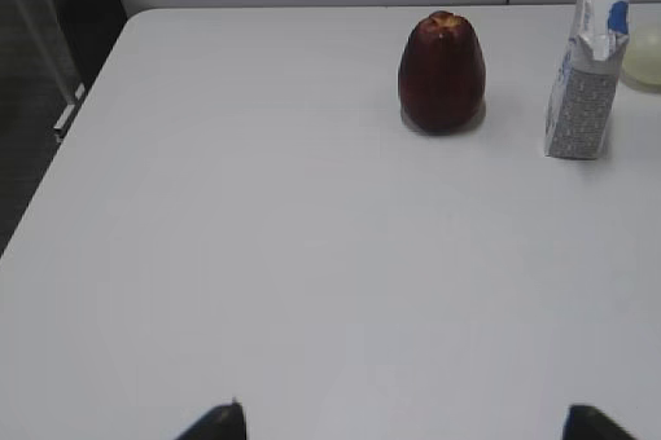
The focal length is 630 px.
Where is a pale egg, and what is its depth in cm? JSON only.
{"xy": [660, 56], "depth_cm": 52.8}
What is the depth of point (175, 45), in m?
0.598
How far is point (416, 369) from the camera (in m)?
0.374
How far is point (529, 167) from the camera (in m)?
0.492
